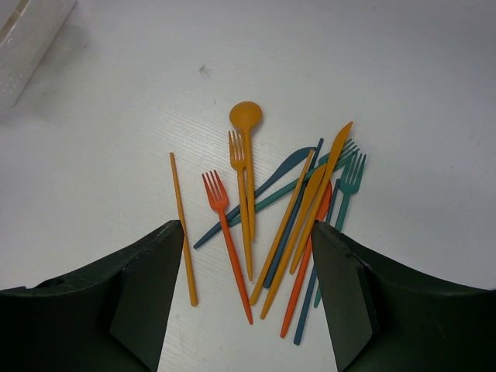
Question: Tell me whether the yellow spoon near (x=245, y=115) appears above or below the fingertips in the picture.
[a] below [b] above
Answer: [b] above

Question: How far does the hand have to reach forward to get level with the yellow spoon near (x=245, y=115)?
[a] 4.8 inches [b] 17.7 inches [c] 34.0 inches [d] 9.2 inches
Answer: [d] 9.2 inches

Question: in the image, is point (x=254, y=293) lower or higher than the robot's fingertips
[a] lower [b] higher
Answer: [a] lower

